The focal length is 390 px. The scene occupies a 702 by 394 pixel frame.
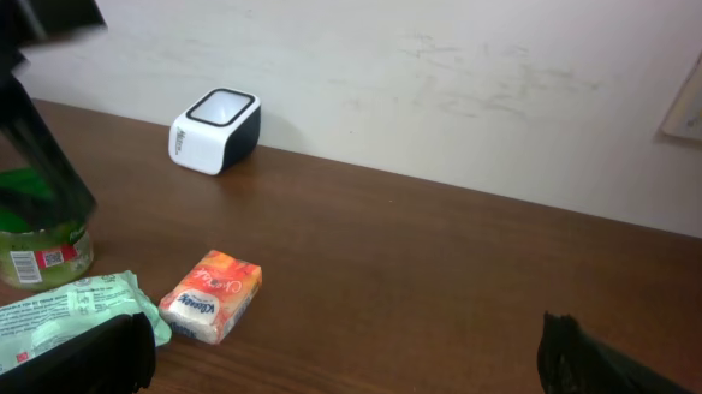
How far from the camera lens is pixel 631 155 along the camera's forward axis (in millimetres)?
570

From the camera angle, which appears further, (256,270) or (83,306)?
(256,270)

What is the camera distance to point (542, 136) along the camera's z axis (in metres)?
0.577

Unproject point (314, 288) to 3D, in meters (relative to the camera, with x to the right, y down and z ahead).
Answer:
(-0.035, 0.087, 0.368)

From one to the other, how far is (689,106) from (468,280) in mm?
389

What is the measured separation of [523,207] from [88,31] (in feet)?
1.887

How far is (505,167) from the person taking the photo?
607 millimetres

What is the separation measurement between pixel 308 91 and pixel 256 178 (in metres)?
0.162

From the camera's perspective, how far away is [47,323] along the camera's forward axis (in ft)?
0.795

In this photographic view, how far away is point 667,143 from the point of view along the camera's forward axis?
55.4 centimetres

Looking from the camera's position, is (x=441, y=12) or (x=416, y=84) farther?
(x=416, y=84)

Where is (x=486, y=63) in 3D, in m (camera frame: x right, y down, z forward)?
(0.186, -0.185, 0.544)

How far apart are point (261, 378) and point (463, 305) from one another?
20.4 centimetres

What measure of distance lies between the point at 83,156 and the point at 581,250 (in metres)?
0.684

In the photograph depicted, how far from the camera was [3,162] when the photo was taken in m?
0.477

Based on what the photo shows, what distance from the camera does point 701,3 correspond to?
1.564ft

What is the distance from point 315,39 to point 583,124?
40.1 centimetres

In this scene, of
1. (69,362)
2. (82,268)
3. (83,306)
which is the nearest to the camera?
(69,362)

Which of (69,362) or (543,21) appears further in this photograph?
(543,21)

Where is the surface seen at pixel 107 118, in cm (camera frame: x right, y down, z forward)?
(-42.3, -13.7, 65.6)

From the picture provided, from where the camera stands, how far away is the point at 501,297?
402mm

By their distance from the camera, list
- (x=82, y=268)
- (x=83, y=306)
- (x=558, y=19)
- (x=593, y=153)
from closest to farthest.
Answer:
(x=83, y=306) < (x=82, y=268) < (x=558, y=19) < (x=593, y=153)

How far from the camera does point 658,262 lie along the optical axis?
0.521 metres
